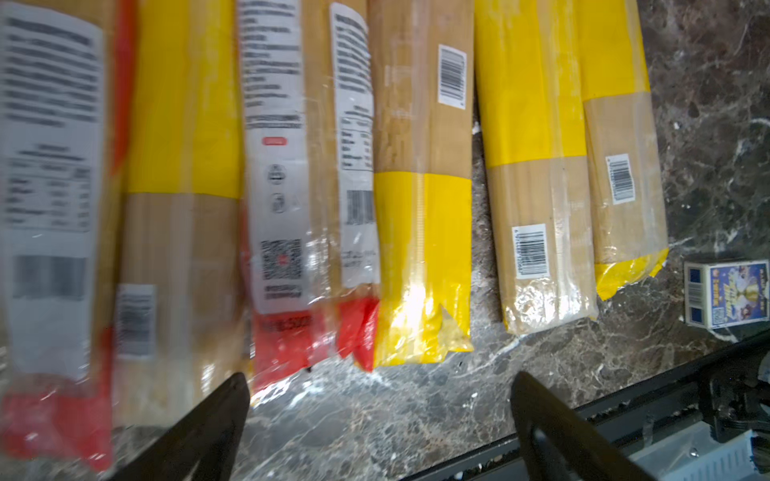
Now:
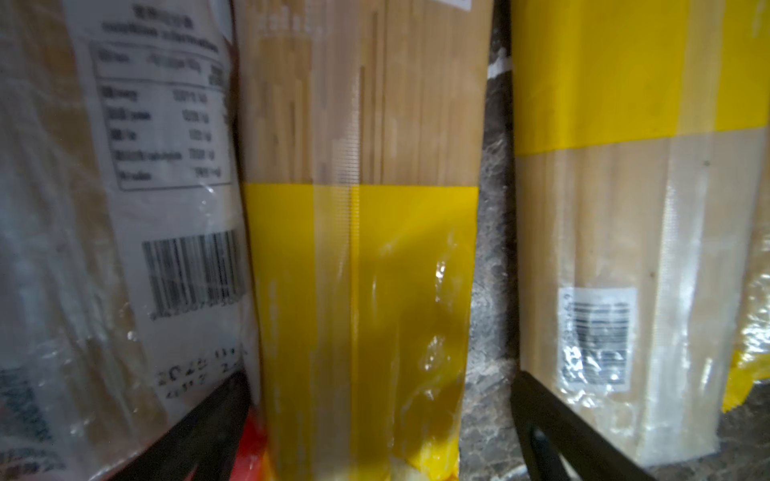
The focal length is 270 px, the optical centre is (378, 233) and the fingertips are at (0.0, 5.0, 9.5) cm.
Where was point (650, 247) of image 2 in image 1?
[548, 206]
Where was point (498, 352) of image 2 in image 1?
[486, 273]
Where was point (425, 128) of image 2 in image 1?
[449, 153]
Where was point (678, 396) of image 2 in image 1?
[573, 279]
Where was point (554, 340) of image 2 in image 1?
[513, 254]
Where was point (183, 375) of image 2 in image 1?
[352, 257]
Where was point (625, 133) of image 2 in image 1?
[531, 156]
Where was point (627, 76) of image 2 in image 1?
[528, 134]
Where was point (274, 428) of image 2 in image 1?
[389, 285]
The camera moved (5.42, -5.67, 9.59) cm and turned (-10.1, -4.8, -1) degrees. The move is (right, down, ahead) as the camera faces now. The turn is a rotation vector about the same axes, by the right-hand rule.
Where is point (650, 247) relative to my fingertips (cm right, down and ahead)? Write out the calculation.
Match in image 1: (548, 206)
Lens distortion: small
Without the rotation = (548, 206) rotated by (10.1, 4.8, 1) degrees = (589, 157)
Parallax in y = 157 − 247 = -90 px
Pixels from centre = 157 − 233 = -76 px
Depth = (focal length × move down − pixels from centre × move ahead) ÷ parallax = (270 × (-5.67) − (-76) × 9.59) ÷ (-90) = (-1530.9 − (-728.84)) ÷ (-90) = -802.06 ÷ (-90) = 8.9 cm
Right of the camera = (x − centre x) × depth ÷ focal length = (650 − 378) × 8.9 ÷ 270 = 9.0 cm
Down from the camera = (y − centre y) × depth ÷ focal length = (247 − 233) × 8.9 ÷ 270 = 0.5 cm
Offset = (right, down, depth) − fingertips = (9.0, 0.5, 8.9) − (0.0, 5.0, 9.5) = (9.0, -4.5, -0.6) cm
If I closed now, would that point be between the fingertips? no
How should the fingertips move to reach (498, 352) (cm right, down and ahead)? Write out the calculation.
Match in image 1: (486, 273)
Lens distortion: small
Without the rotation = (486, 273) rotated by (10.1, 4.8, 1) degrees = (512, 228)
Parallax in y = 228 − 352 = -124 px
Pixels from centre = 228 − 233 = -5 px
Depth = (focal length × move down − pixels from centre × move ahead) ÷ parallax = (270 × (-5.67) − (-5) × 9.59) ÷ (-124) = (-1530.9 − (-47.95)) ÷ (-124) = -1482.95 ÷ (-124) = 12.0 cm
Right of the camera ≈ 5.3 cm
Down from the camera ≈ 4.9 cm
Offset = (right, down, depth) − fingertips = (5.3, 4.9, 12.0) − (0.0, 5.0, 9.5) = (5.3, -0.1, 2.5) cm
If I closed now, would that point be between the fingertips? no
